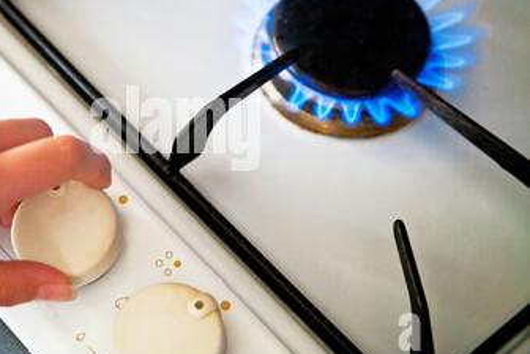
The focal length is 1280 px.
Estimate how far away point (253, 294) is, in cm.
53.3
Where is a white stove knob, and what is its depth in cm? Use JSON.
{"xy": [169, 329], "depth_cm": 50.2}
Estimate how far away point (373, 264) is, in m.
0.56
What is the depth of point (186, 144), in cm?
54.4
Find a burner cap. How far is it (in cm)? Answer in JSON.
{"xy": [350, 32], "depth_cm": 59.0}
